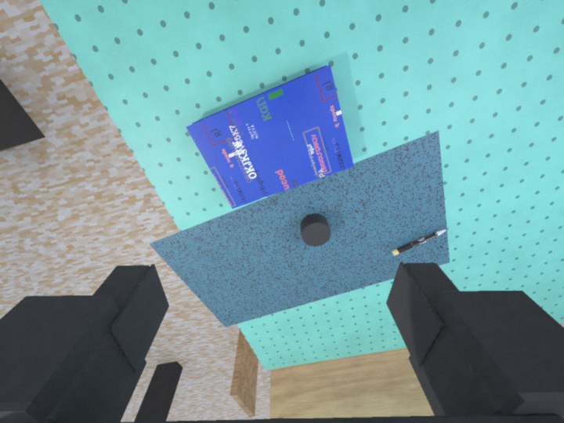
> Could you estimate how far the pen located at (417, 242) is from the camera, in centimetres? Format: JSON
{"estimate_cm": 40.8}
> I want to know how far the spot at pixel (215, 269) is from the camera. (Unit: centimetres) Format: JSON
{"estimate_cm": 44.5}
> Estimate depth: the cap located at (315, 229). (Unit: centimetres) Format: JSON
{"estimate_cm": 36.8}
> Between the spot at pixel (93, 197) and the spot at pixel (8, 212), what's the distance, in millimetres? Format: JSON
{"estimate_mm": 549}
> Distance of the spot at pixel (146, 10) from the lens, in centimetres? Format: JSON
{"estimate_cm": 25.3}
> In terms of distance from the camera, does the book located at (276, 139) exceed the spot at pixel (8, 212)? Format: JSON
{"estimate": false}
